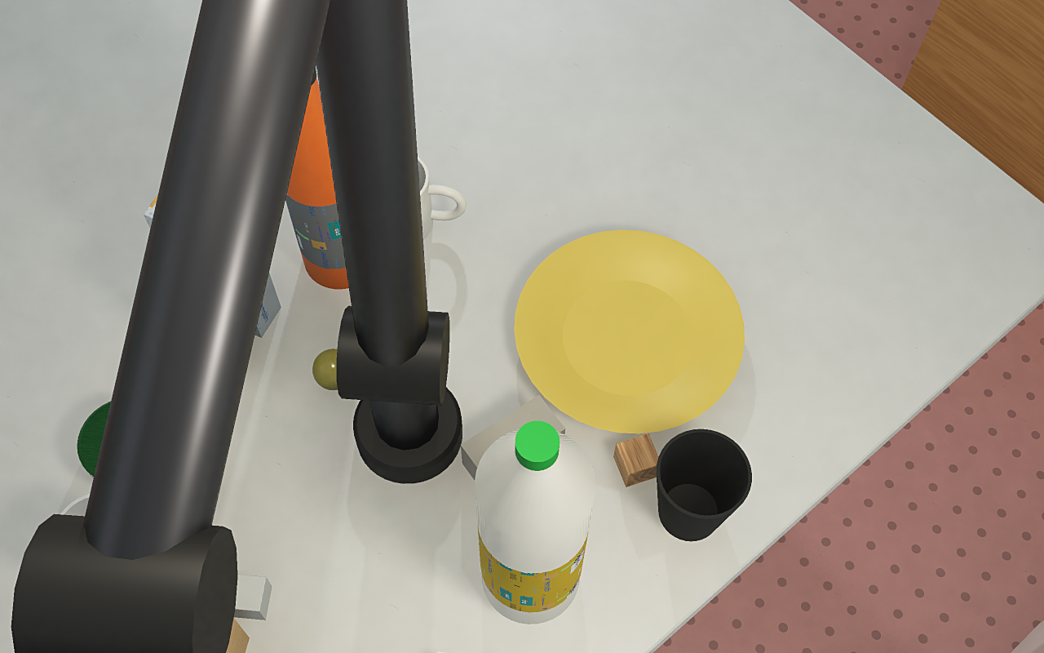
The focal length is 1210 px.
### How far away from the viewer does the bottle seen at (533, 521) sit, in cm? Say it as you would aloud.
eighty-five centimetres

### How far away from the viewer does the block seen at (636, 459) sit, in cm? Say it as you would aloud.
one hundred ten centimetres

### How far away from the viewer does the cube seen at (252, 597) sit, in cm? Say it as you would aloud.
one hundred four centimetres

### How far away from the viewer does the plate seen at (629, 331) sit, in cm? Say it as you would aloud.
one hundred twenty centimetres

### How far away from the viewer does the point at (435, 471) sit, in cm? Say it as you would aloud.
one hundred twelve centimetres

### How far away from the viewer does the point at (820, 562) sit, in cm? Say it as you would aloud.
one hundred eighty-six centimetres

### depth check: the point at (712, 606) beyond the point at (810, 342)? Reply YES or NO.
YES

